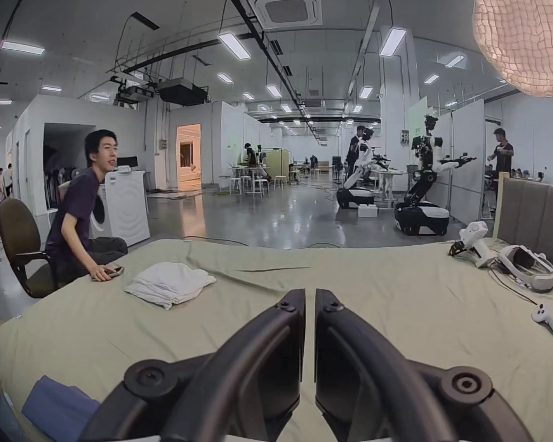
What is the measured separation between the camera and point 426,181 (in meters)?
2.252

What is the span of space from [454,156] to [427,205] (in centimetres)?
107.3

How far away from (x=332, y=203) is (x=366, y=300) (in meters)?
3.960

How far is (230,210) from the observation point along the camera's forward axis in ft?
13.670

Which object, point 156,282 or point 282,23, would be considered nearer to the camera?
point 156,282

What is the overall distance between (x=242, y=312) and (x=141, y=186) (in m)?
2.404

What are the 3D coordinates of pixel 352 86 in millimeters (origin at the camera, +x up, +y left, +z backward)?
(4476, -2387, -6057)

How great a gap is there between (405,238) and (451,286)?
77.46 inches

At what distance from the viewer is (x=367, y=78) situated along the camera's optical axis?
548.9 centimetres

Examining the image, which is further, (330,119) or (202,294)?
(330,119)

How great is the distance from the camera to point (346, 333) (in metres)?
0.072

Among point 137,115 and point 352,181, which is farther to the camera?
point 137,115

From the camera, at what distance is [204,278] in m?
0.727

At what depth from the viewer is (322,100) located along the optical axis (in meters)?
6.691

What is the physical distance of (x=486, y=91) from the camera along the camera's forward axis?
4028 millimetres

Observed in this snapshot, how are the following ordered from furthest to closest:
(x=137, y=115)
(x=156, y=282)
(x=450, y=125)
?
(x=137, y=115) > (x=450, y=125) > (x=156, y=282)

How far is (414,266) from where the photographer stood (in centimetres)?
73.7

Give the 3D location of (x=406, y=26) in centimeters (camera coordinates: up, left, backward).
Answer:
(519.3, -325.7, -353.6)

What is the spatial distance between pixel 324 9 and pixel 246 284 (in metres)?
6.032

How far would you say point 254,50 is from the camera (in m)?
4.965

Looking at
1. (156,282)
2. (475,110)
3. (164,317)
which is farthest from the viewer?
(475,110)

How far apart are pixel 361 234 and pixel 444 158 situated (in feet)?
5.190

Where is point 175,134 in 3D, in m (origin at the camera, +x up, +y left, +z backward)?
(2.849, 3.570, -6.765)
